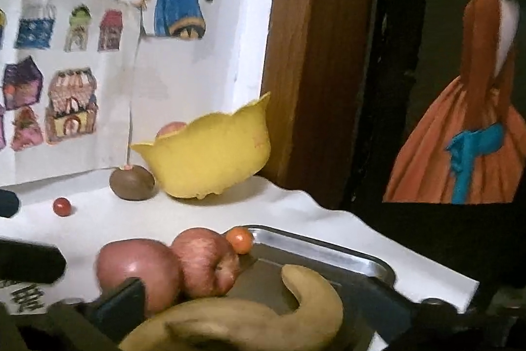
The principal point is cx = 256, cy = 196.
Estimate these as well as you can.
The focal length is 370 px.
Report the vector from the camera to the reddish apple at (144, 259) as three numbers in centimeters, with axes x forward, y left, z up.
(26.9, 8.3, -5.1)
